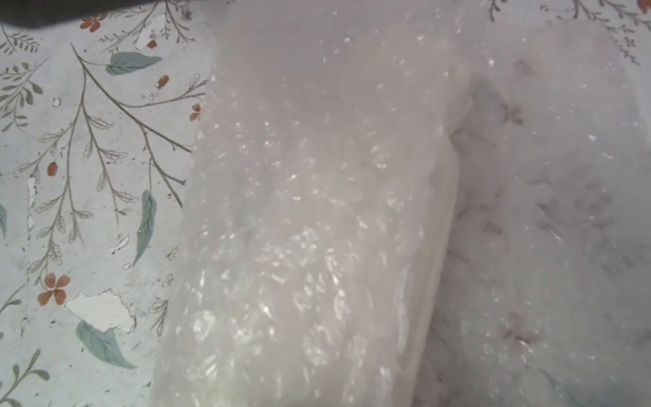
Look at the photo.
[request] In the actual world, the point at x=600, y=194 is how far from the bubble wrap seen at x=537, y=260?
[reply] 4 centimetres
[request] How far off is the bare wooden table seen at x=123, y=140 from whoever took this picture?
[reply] I can't see the bare wooden table here.
